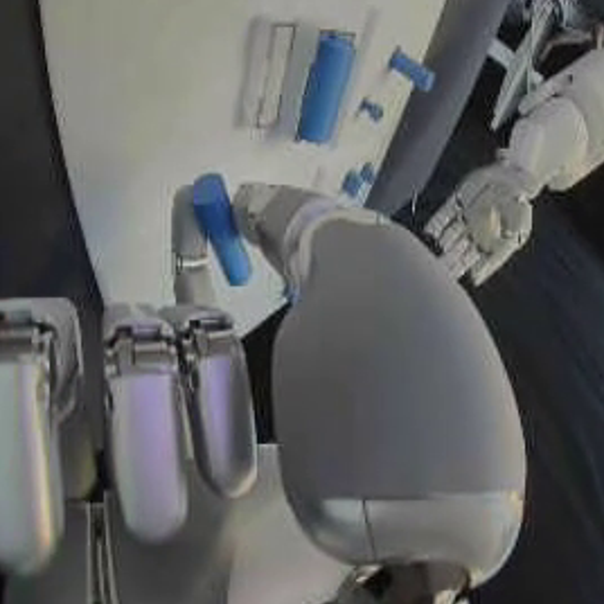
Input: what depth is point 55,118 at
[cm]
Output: 9.5
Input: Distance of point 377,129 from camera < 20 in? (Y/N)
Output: Y.
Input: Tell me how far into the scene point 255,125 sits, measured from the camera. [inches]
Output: 7.2
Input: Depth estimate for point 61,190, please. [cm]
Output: 11.7
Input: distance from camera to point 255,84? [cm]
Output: 16.8
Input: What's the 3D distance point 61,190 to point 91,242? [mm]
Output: 35
